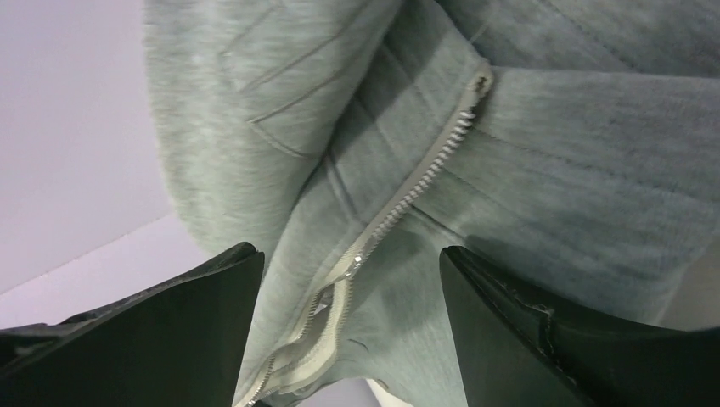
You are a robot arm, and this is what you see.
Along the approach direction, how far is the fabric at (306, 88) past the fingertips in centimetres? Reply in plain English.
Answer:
2.4 cm in the pointing direction.
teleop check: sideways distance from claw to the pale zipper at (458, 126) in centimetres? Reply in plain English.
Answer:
My estimate is 3.7 cm to the right.
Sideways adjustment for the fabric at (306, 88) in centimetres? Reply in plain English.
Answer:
1.4 cm to the left or so.
